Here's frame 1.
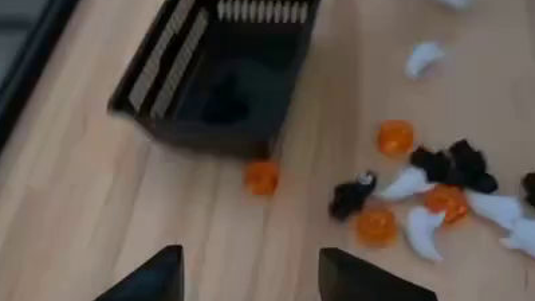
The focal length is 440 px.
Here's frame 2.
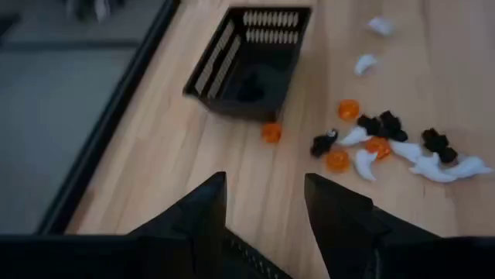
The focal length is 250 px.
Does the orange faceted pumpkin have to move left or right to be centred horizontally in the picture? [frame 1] left
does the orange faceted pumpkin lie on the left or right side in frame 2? right
